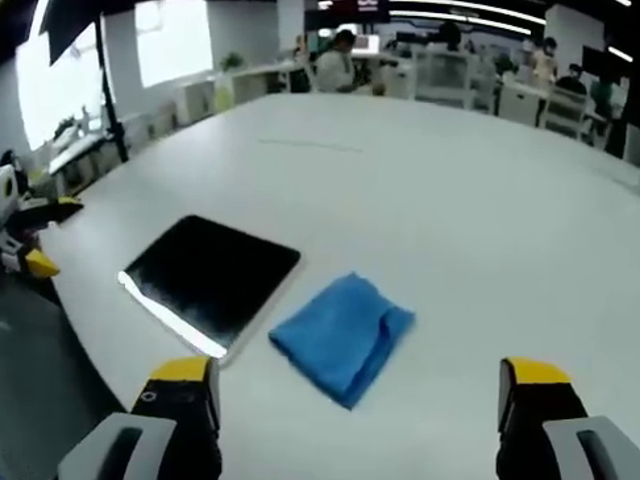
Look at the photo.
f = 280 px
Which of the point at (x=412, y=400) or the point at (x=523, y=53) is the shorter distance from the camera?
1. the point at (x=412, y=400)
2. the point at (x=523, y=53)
1
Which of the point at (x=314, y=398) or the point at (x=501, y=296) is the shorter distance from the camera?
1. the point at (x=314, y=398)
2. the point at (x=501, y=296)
1
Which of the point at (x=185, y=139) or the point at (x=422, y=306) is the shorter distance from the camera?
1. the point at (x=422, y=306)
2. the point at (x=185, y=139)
1
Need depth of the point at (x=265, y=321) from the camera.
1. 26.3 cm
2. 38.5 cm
1
